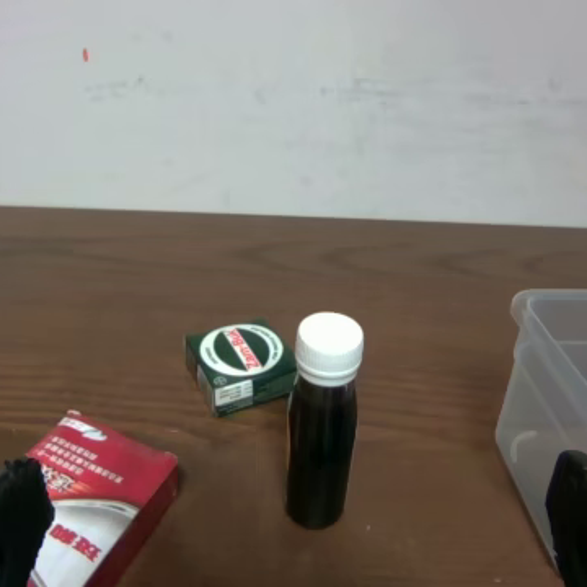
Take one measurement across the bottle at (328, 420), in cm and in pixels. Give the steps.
True size ≈ 3.2 cm
Edge pixels: (287, 417), (355, 423)
Size in the image = √((355 − 287)² + (423 − 417)²) = 68 px
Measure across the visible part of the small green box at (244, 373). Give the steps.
True size ≈ 5.8 cm
Edge pixels: (229, 327), (254, 405)
Size in the image = √((254 − 229)² + (405 − 327)²) = 82 px
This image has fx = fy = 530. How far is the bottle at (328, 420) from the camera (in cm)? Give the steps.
Distance from the camera = focal length × true size / size in the image = 530 × 3.2 / 68 = 24.9 cm
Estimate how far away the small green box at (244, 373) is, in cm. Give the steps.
Distance from the camera = focal length × true size / size in the image = 530 × 5.8 / 82 = 37.5 cm
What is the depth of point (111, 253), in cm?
52.5
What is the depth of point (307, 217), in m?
0.622
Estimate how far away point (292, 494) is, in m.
0.272
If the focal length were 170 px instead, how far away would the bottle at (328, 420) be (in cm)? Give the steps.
Distance from the camera = focal length × true size / size in the image = 170 × 3.2 / 68 = 8.0 cm
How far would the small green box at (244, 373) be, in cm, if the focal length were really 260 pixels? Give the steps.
Distance from the camera = focal length × true size / size in the image = 260 × 5.8 / 82 = 18.4 cm
